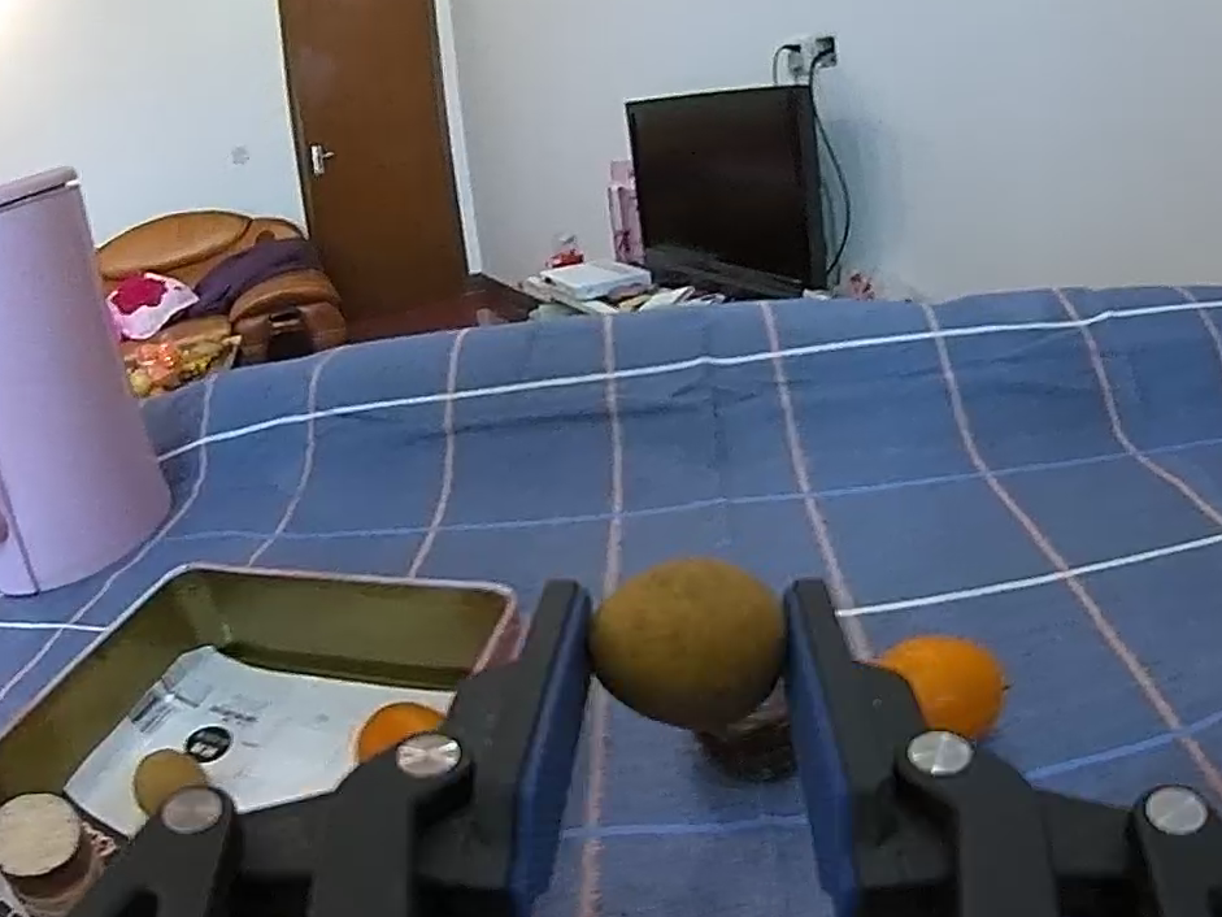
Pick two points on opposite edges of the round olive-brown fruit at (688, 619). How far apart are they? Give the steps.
Actual span ~ 2.5 cm
Edges: (688, 559), (688, 728)
Span in the image = 728 - 559 = 169 px
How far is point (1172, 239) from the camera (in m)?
1.059
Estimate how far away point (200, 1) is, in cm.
318.2
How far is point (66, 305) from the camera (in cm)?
32.0
